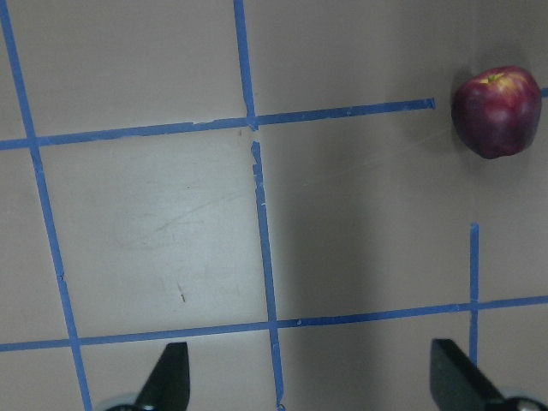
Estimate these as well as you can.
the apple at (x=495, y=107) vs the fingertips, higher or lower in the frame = higher
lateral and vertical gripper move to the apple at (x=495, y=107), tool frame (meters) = 0.186 to the right, 0.125 up
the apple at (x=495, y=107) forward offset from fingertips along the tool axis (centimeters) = 22.0
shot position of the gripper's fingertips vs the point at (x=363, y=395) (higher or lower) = higher
